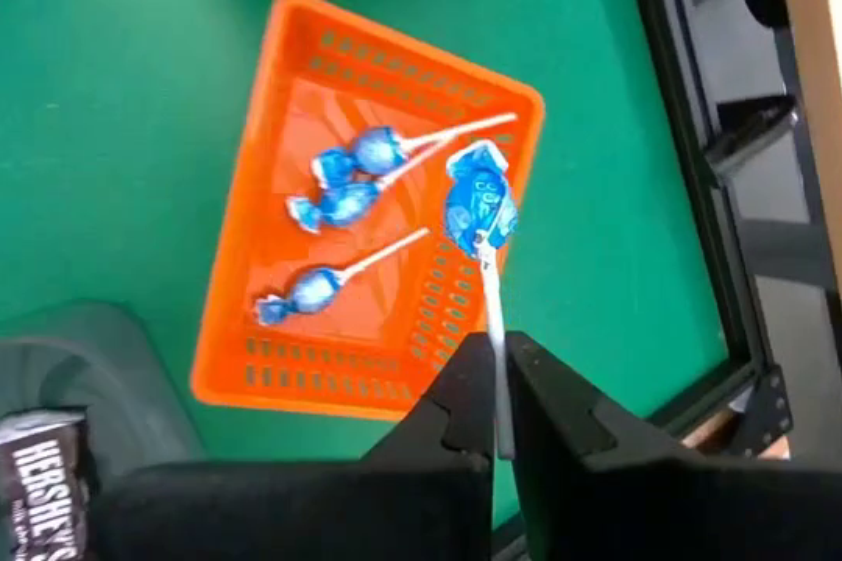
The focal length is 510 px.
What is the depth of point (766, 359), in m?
0.368
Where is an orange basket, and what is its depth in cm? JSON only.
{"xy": [350, 78], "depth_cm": 22.7}
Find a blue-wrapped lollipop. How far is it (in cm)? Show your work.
Pixel: (315, 289)
Endpoints: (261, 321), (424, 227)
Size in pixels = sqrt((424 - 261)^2 + (321 - 227)^2) = 188 px
Real size: about 9.3 cm
Distance = focal length * real size / size in pixels = 510 * 9.3 / 188 = 25.2 cm
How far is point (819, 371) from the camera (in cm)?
41.6
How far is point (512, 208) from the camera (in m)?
0.125
